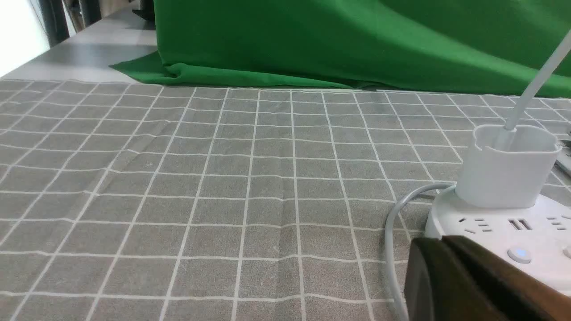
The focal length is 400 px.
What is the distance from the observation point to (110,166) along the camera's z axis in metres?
0.423

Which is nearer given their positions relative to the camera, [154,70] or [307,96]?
[307,96]

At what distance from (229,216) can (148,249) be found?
0.074 meters

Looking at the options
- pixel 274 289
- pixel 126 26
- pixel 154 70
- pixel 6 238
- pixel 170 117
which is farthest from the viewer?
pixel 126 26

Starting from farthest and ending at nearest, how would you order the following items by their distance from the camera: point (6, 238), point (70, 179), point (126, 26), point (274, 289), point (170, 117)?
1. point (126, 26)
2. point (170, 117)
3. point (70, 179)
4. point (6, 238)
5. point (274, 289)

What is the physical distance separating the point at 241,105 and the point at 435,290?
0.493 m

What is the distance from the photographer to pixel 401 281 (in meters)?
0.309

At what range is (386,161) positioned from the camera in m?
0.453

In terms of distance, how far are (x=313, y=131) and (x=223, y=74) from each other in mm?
192

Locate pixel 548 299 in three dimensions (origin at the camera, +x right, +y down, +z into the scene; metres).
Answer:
(0.052, 0.027, 0.080)

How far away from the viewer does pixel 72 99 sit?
0.560 metres

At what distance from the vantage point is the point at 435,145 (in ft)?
1.602

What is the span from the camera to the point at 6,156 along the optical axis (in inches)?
17.04

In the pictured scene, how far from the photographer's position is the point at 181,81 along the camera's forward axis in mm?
616

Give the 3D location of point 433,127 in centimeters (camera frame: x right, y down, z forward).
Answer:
(19.0, -4.9, 52.6)

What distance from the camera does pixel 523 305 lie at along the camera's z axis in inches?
3.22

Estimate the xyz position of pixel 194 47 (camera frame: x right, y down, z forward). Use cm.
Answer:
(-14.1, -18.0, 61.7)

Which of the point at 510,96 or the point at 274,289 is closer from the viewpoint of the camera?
the point at 274,289

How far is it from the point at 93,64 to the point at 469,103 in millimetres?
601

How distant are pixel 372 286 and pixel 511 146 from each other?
0.178 metres

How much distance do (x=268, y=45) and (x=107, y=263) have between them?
1.324ft

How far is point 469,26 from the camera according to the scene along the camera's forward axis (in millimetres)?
593

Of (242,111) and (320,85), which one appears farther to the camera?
(320,85)
